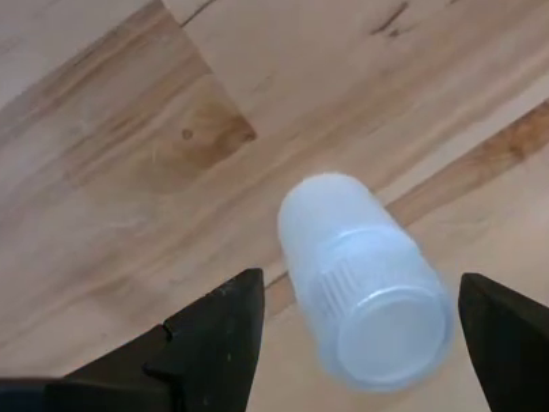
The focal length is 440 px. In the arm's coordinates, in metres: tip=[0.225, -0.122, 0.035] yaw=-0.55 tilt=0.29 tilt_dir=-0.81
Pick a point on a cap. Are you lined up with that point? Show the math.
Cap: pixel (371, 295)
Spot straight below the gripper: (368, 295)
Offset right in the picture ≈ -0.005 m
Offset up in the picture ≈ 0.011 m
Picture right, in the arm's axes = (cos(yaw), sin(yaw)) = (cos(-0.55), sin(-0.55)) = (0.853, -0.523)
Picture up, in the arm's axes = (-sin(yaw), cos(yaw)) = (0.523, 0.853)
Move = offset right × picture right + offset up × picture up = -0.005 × (0.853, -0.523) + 0.011 × (0.523, 0.853) = (0.001, 0.012) m
New position = tip + move = (0.225, -0.122) + (0.001, 0.012) = (0.226, -0.110) m
Length of the move = √(0.001² + 0.012²) = 0.012 m
Lined up (within 0.02 m)? 0.012 < 0.02, so yes
